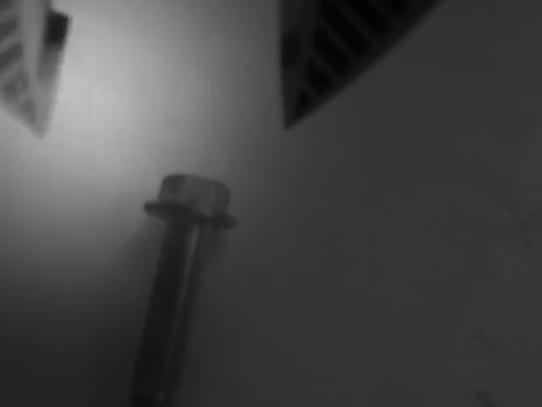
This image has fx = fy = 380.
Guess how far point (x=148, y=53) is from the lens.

The distance between the lens and point (x=148, y=53) is 19.9 centimeters.

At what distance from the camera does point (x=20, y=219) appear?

Relative to the camera, point (x=20, y=219) sits at a depth of 20.4 centimeters.

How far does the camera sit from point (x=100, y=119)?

The z-distance from the camera to point (x=100, y=119) is 20.1 centimeters.

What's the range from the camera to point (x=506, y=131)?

The camera depth at point (x=506, y=131) is 19.6 centimeters.

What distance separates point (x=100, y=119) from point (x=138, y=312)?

Point (x=100, y=119) and point (x=138, y=312) sit about 10.4 centimeters from each other.

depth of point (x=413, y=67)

Point (x=413, y=67) appears at a camera distance of 19.6 centimeters.

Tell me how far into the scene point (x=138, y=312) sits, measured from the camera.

The range from the camera to point (x=138, y=312) is 20.5 centimeters.

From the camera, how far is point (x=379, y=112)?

Along the camera's viewing axis, point (x=379, y=112) is 19.8 centimeters out.

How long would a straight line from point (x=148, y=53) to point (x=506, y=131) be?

distance from point (x=148, y=53) to point (x=506, y=131) is roughly 18.8 centimeters

